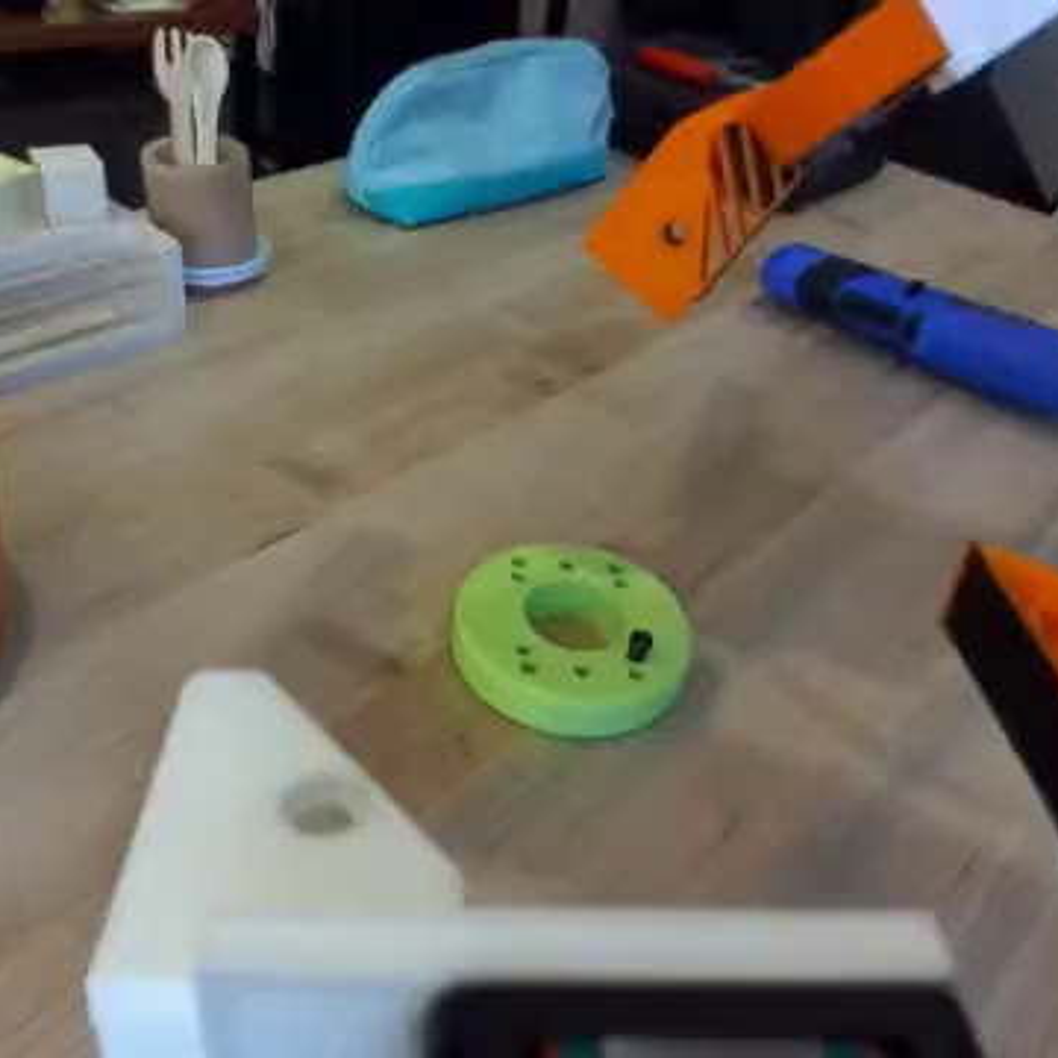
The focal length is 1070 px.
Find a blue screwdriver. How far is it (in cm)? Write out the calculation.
Location: (1009, 357)
Edge pixels: (942, 378), (968, 300)
Span in the image = sqrt((968 - 942)^2 + (378 - 300)^2) = 82 px
Physical span ≈ 4.4 cm
Depth = focal length * physical span / span in the image = 1070 * 4.4 / 82 = 57.4 cm
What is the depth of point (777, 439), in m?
0.547
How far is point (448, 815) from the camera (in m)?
0.344
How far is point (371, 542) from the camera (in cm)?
44.9
